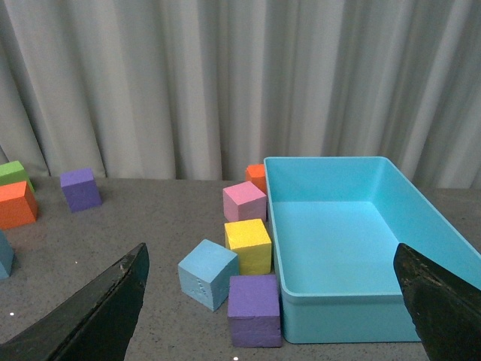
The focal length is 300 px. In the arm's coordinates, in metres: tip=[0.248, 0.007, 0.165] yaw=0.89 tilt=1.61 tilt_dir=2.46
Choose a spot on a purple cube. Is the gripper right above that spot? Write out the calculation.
Purple cube: pixel (253, 308)
Where the gripper would land: below the picture
Gap right in the picture ≈ 0.000 m
Gap up in the picture ≈ 0.156 m
Picture right, in the arm's axes = (cos(yaw), sin(yaw)) = (cos(0.89), sin(0.89)) = (0.629, 0.777)
Picture up, in the arm's axes = (-sin(yaw), cos(yaw)) = (-0.777, 0.629)
Move = gap right × picture right + gap up × picture up = 0.000 × (0.629, 0.777) + 0.156 × (-0.777, 0.629) = (-0.121, 0.098) m
New position = tip + move = (0.248, 0.007) + (-0.121, 0.098) = (0.127, 0.105) m
Length of the move = √((-0.121)² + 0.098²) = 0.156 m
Lined up (within 0.02 m)? 0.156 ≥ 0.02, so no
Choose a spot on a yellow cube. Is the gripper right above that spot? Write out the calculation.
Yellow cube: pixel (249, 246)
Where the gripper would land: below the picture
Gap right in the picture ≈ -0.003 m
Gap up in the picture ≈ 0.259 m
Picture right, in the arm's axes = (cos(yaw), sin(yaw)) = (cos(0.89), sin(0.89)) = (0.629, 0.777)
Picture up, in the arm's axes = (-sin(yaw), cos(yaw)) = (-0.777, 0.629)
Move = gap right × picture right + gap up × picture up = -0.003 × (0.629, 0.777) + 0.259 × (-0.777, 0.629) = (-0.203, 0.161) m
New position = tip + move = (0.248, 0.007) + (-0.203, 0.161) = (0.045, 0.168) m
Length of the move = √((-0.203)² + 0.161²) = 0.259 m
Lined up (within 0.02 m)? 0.259 ≥ 0.02, so no
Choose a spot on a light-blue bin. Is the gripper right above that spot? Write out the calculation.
Light-blue bin: pixel (346, 323)
Where the gripper would land: below the picture
Gap right in the picture ≈ 0.104 m
Gap up in the picture ≈ 0.145 m
Picture right, in the arm's axes = (cos(yaw), sin(yaw)) = (cos(0.89), sin(0.89)) = (0.629, 0.777)
Picture up, in the arm's axes = (-sin(yaw), cos(yaw)) = (-0.777, 0.629)
Move = gap right × picture right + gap up × picture up = 0.104 × (0.629, 0.777) + 0.145 × (-0.777, 0.629) = (-0.047, 0.172) m
New position = tip + move = (0.248, 0.007) + (-0.047, 0.172) = (0.201, 0.179) m
Length of the move = √((-0.047)² + 0.172²) = 0.178 m
Lined up (within 0.02 m)? 0.178 ≥ 0.02, so no
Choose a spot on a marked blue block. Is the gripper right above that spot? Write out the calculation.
Marked blue block: pixel (208, 272)
Where the gripper would land: below the picture
Gap right in the picture ≈ -0.057 m
Gap up in the picture ≈ 0.214 m
Picture right, in the arm's axes = (cos(yaw), sin(yaw)) = (cos(0.89), sin(0.89)) = (0.629, 0.777)
Picture up, in the arm's axes = (-sin(yaw), cos(yaw)) = (-0.777, 0.629)
Move = gap right × picture right + gap up × picture up = -0.057 × (0.629, 0.777) + 0.214 × (-0.777, 0.629) = (-0.202, 0.090) m
New position = tip + move = (0.248, 0.007) + (-0.202, 0.090) = (0.046, 0.097) m
Length of the move = √((-0.202)² + 0.090²) = 0.221 m
Lined up (within 0.02 m)? 0.221 ≥ 0.02, so no
